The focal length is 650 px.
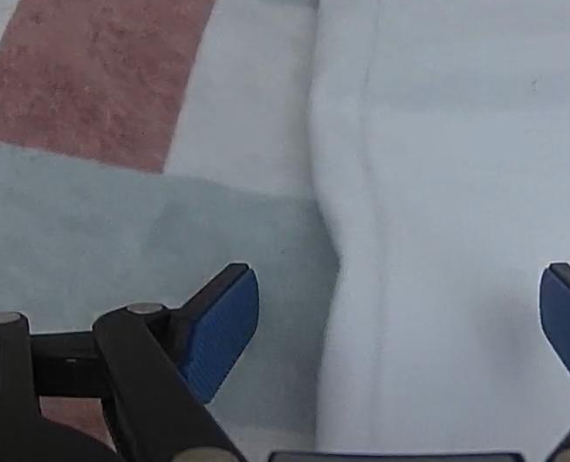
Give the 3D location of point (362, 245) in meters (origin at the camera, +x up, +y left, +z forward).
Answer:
(-0.004, -0.020, 0.171)

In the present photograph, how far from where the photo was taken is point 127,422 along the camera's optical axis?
8.0 centimetres

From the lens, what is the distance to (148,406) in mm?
82

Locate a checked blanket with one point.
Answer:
[36, 127]

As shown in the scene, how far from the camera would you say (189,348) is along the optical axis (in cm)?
11.4

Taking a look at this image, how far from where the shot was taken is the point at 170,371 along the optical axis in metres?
0.090

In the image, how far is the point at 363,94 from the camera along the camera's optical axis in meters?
0.187

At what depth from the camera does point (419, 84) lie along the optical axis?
188mm

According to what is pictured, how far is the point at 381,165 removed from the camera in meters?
0.180

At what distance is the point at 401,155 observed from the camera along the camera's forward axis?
181 millimetres
